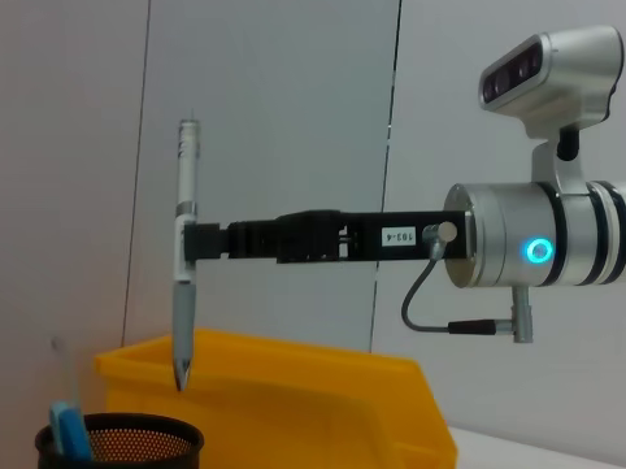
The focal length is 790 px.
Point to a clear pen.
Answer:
[185, 276]

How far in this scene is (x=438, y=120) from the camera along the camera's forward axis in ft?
2.889

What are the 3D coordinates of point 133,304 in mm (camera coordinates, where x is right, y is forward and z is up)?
(-132, 580, -51)

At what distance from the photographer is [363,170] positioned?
2.855ft

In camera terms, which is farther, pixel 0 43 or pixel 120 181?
pixel 120 181

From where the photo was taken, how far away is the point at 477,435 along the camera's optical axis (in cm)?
84.9

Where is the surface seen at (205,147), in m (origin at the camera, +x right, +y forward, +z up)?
(-0.086, 0.631, 0.070)

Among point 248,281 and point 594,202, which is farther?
point 248,281

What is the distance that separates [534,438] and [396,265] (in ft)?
0.761

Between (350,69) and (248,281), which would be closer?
(248,281)

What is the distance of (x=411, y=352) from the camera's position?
2.954 feet

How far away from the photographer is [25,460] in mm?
510

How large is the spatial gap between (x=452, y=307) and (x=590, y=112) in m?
0.489

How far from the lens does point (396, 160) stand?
2.966 feet

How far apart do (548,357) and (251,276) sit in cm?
33.5

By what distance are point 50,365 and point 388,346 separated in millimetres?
473

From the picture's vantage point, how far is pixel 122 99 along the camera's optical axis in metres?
0.550

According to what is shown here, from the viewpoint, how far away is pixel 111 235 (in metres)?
0.553
